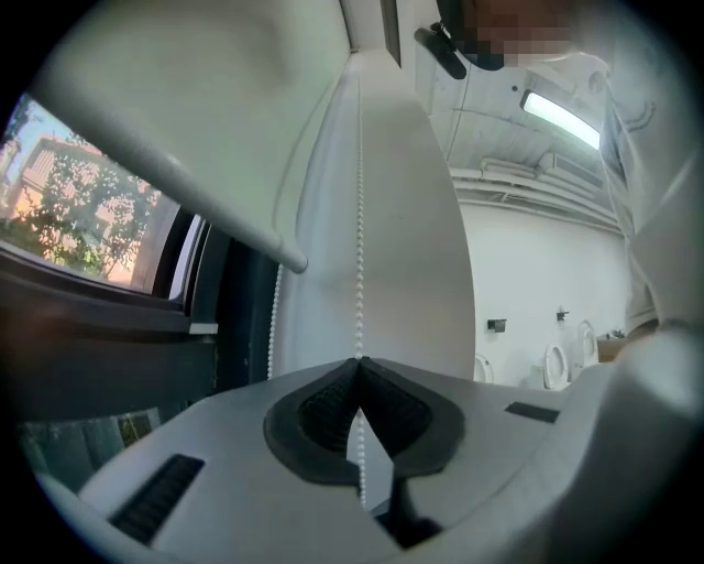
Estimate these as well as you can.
Which has the larger depth value, pixel [505, 230] or pixel [430, 210]? -> pixel [505, 230]
For this image, determine the depth of pixel [479, 371]. Measure in inches. -> approx. 46.0 inches
Pixel [505, 230] from pixel [479, 371], distance? Measure in inches. -> approx. 64.2 inches
Is the camera more than 3 inches away from pixel [374, 318]? -> yes
